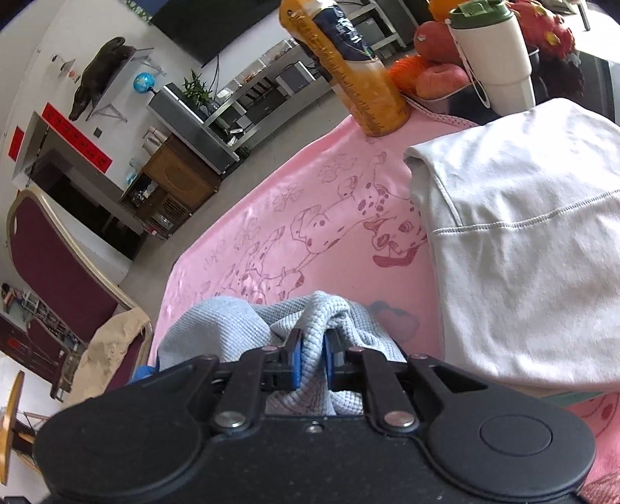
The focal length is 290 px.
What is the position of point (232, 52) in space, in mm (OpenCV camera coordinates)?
(-657, -1698, 1728)

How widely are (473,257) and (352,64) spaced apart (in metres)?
0.33

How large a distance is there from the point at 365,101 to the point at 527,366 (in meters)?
0.39

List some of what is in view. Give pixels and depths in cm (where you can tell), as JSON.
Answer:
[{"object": "folded white garment", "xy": [522, 252], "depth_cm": 13.7}, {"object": "orange bottle", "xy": [360, 78], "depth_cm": 34.4}, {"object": "green lid", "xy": [480, 15]}]

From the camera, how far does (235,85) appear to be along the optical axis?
1.88 meters

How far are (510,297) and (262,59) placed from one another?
2.34 meters

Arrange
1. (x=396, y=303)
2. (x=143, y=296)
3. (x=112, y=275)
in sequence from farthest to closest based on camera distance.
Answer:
1. (x=112, y=275)
2. (x=143, y=296)
3. (x=396, y=303)

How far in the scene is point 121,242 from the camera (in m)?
3.35

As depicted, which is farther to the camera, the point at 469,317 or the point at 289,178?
the point at 289,178

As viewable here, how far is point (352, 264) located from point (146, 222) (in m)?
2.67

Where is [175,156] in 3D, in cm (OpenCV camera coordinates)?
(-111.8, -90.1, 198.3)

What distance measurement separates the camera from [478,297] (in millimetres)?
151

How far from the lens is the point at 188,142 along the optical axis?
2.05 meters

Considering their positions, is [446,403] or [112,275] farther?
[112,275]

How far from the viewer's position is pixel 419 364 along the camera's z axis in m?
0.09

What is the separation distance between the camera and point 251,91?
1.94 meters

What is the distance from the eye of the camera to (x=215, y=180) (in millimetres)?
2266

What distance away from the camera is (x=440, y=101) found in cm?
32.8
